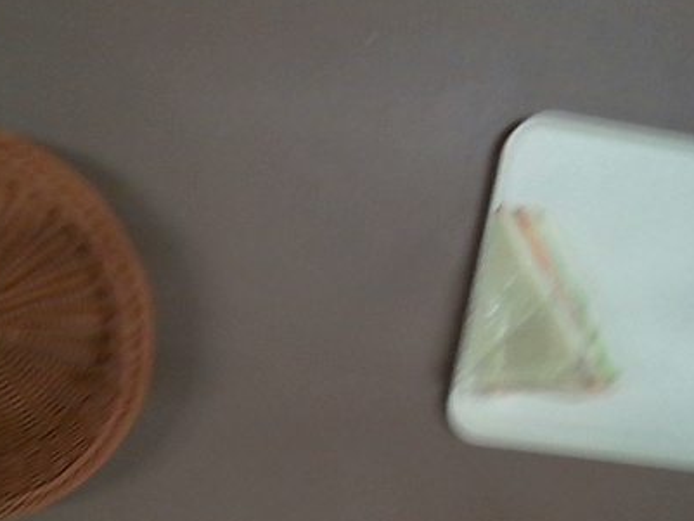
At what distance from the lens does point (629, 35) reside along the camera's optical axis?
54.7 centimetres

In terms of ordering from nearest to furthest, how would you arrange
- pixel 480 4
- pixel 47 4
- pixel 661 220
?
pixel 47 4, pixel 480 4, pixel 661 220

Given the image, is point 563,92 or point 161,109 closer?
point 161,109

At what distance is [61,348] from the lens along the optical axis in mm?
490

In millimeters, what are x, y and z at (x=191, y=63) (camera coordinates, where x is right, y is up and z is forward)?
(-116, 146, 497)

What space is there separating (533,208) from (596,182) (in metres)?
0.054

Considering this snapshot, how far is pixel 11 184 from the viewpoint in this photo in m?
0.465

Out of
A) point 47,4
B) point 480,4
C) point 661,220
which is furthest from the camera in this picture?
point 661,220

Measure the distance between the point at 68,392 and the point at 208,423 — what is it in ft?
0.369

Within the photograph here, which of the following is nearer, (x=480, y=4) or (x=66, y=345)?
(x=66, y=345)

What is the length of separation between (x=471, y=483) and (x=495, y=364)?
0.106 meters

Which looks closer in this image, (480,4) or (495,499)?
(480,4)

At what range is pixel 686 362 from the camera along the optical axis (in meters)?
0.589

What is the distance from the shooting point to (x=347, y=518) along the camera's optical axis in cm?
56.0

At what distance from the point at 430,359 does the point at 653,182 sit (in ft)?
0.749

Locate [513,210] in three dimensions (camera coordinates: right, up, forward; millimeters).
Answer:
(130, 39, 549)

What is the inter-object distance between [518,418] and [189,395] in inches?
10.80

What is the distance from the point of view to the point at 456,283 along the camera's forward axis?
55.0 centimetres

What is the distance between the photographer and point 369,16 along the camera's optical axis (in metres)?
0.514

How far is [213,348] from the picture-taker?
52.5cm

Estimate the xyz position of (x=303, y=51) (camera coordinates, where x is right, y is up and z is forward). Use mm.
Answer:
(-34, 156, 509)

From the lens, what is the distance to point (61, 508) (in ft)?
1.708

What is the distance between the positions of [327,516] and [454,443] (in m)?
0.123
